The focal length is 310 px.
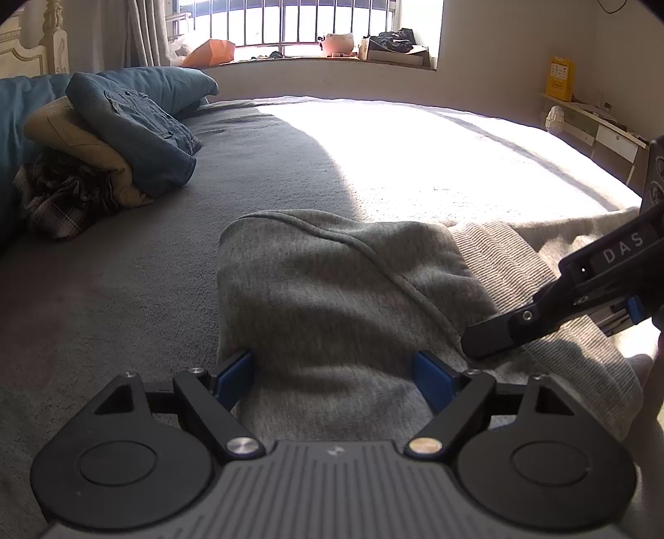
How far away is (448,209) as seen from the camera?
1.027 ft

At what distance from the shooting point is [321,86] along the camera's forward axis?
1.380 m

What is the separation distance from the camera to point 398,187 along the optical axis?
1.134 ft

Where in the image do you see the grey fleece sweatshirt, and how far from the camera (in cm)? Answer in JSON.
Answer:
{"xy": [332, 290], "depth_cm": 16.6}

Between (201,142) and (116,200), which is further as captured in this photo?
(201,142)

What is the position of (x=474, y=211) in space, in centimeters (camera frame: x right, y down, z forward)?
(15.6, -7.9, 31.5)

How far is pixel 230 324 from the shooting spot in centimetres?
15.7

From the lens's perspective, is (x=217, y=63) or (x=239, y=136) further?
(x=217, y=63)

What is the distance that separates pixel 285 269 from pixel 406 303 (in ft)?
0.229

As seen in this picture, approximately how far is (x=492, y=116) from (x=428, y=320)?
183.1cm

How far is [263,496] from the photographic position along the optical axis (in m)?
0.047

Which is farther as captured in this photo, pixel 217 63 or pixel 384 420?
pixel 217 63

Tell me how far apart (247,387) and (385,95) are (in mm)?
1683

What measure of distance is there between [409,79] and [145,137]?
1543 mm

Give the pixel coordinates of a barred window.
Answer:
(307, 25)

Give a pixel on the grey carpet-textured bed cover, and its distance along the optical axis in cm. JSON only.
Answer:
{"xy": [165, 270], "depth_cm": 23.0}

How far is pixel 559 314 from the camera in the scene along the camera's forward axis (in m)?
0.109

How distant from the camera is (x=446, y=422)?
6.9 cm

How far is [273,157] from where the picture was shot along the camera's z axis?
419mm

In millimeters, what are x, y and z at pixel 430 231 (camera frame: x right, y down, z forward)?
(59, -32, 183)
